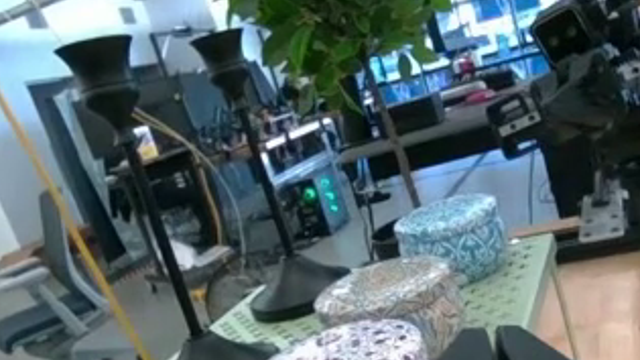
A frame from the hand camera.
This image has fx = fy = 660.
At what distance from the camera does the point at (537, 356) appear? Tell me briefly.
Answer: Depth: 86 mm.
Work out how much farther the point at (47, 322) lies from the camera than the point at (376, 31) does. Tell me briefly.
Answer: The point at (47, 322) is 2731 mm farther back.
How far is the point at (387, 336) from where the picture was taken? Tell me briefly.
Answer: Approximately 217 mm.
Could you estimate how far the point at (429, 161) is from the camera? Tell me briefly.
Answer: Looks like 1125 mm.
Between the point at (368, 31) and the point at (429, 161), how far is it? Tell me briefly.
Answer: They're about 528 mm apart.
